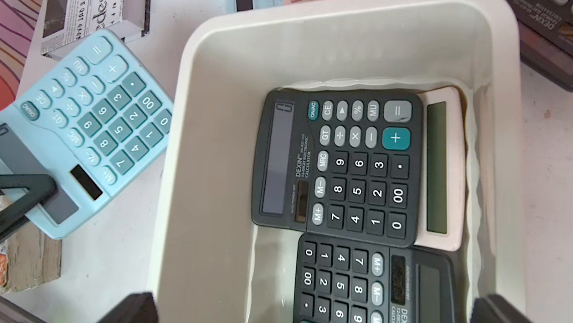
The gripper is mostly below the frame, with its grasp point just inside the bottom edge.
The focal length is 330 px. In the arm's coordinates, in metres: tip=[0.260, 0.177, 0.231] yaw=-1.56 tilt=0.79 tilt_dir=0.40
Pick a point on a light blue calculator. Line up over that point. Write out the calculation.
Light blue calculator: pixel (89, 118)
Where the gripper would land: (405, 252)
Gap right in the image ≈ -0.256 m
Gap up in the image ≈ 0.105 m
Image right, in the arm's axes = (cos(yaw), sin(yaw)) = (cos(-1.56), sin(-1.56)) = (0.011, -1.000)
Image up, in the arm's axes = (-sin(yaw), cos(yaw)) = (1.000, 0.011)
Move = gap right · image right + gap up · image up = -0.256 · (0.011, -1.000) + 0.105 · (1.000, 0.011) = (0.102, 0.257) m
Target = tip + move = (0.260, 0.177) + (0.102, 0.257) = (0.362, 0.434) m
Distance to move = √(0.102² + 0.257²) = 0.277 m
Lined up to begin with (within 0.02 m)? 0.277 ≥ 0.02, so no
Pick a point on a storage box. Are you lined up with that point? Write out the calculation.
Storage box: pixel (336, 41)
Where the gripper would land: (405, 252)
Gap right in the image ≈ -0.029 m
Gap up in the image ≈ 0.139 m
Image right, in the arm's axes = (cos(yaw), sin(yaw)) = (cos(-1.56), sin(-1.56)) = (0.011, -1.000)
Image up, in the arm's axes = (-sin(yaw), cos(yaw)) = (1.000, 0.011)
Move = gap right · image right + gap up · image up = -0.029 · (0.011, -1.000) + 0.139 · (1.000, 0.011) = (0.139, 0.031) m
Target = tip + move = (0.260, 0.177) + (0.139, 0.031) = (0.399, 0.208) m
Distance to move = √(0.139² + 0.031²) = 0.142 m
Lined up (within 0.02 m)? 0.142 ≥ 0.02, so no
